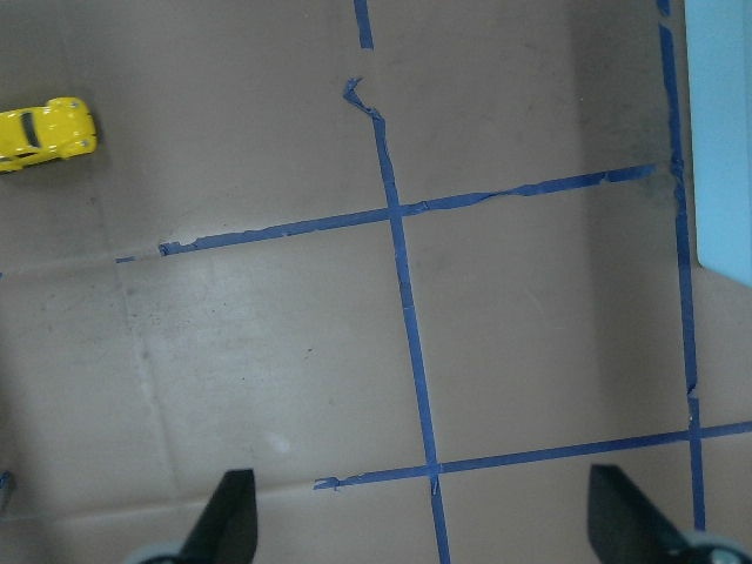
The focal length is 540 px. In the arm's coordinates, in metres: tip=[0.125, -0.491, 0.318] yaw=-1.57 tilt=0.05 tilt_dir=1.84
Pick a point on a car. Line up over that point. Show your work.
Car: pixel (44, 131)
Going straight down, the gripper lands at: (411, 308)
Error right in the image ≈ -0.296 m
Error up in the image ≈ 0.155 m
Image right, in the arm's axes = (cos(yaw), sin(yaw)) = (cos(-1.57), sin(-1.57)) = (0.001, -1.000)
Image up, in the arm's axes = (-sin(yaw), cos(yaw)) = (1.000, 0.001)
Move = error right * image right + error up * image up = -0.296 * (0.001, -1.000) + 0.155 * (1.000, 0.001) = (0.155, 0.296) m
Goal = tip + move = (0.125, -0.491) + (0.155, 0.296) = (0.280, -0.195) m
Distance to move = sqrt(0.155^2 + 0.296^2) = 0.334 m
Lined up before the move (within 0.02 m)? 0.334 >= 0.02, so no
